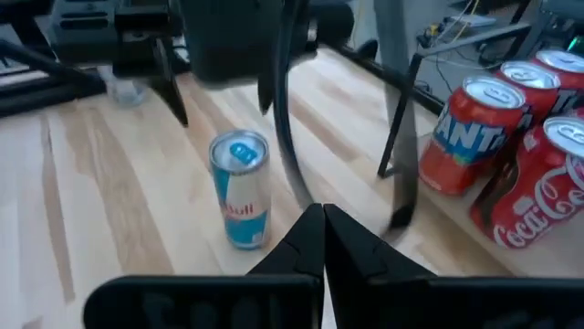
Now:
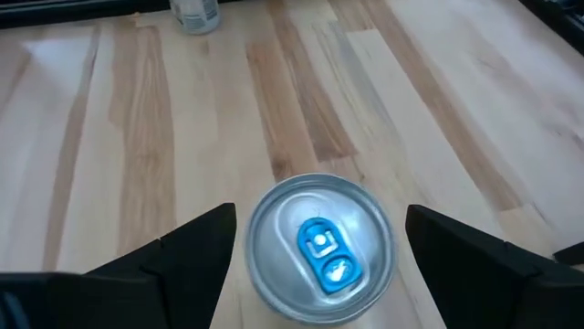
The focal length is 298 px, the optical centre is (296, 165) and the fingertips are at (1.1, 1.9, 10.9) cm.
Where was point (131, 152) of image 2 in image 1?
[105, 187]
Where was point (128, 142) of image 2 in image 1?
[99, 182]
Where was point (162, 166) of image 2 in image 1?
[132, 189]
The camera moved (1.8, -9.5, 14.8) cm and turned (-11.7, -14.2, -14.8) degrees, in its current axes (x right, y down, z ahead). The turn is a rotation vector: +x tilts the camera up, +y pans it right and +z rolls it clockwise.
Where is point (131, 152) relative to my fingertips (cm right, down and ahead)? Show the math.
Same point in image 1: (105, 187)
Lens distortion: small
With the camera's turn undone = (105, 187) rotated by (11.7, 14.2, 14.8) degrees = (201, 91)
Shift in x = 201 - 131 = 70 px
Pixels from centre = 201 - 296 = -95 px
Depth = (focal length * move right - pixels from centre * move ahead) / shift = (298 * 1.8 - (-95) * 14.8) / 70 = (536.4 - (-1406)) / 70 = 1942.4 / 70 = 27.7 cm
Right of the camera = (x - centre x) * depth / focal length = (131 - 296) * 27.7 / 298 = -15.3 cm
Down from the camera = (y - centre y) * depth / focal length = (152 - 165) * 27.7 / 298 = -1.2 cm
Offset = (right, down, depth) - fingertips = (-15.3, -1.2, 27.7) - (1.1, 1.9, 10.9) = (-16.4, -3.1, 16.8) cm
Would the fingertips close on that exact spot? no
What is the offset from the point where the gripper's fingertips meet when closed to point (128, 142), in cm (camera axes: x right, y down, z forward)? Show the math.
Same point in image 1: (99, 182)
Lens distortion: small
With the camera's turn undone = (99, 182) rotated by (11.7, 14.2, 14.8) degrees = (197, 85)
Shift in x = 197 - 128 = 69 px
Pixels from centre = 197 - 296 = -99 px
Depth = (focal length * move right - pixels from centre * move ahead) / shift = (298 * 1.8 - (-99) * 14.8) / 69 = (536.4 - (-1465.2)) / 69 = 2001.6 / 69 = 29.0 cm
Right of the camera ≈ -16.5 cm
Down from the camera ≈ -2.3 cm
Offset = (right, down, depth) - fingertips = (-16.5, -2.3, 29.0) - (1.1, 1.9, 10.9) = (-17.6, -4.2, 18.1) cm
Would the fingertips close on that exact spot? no
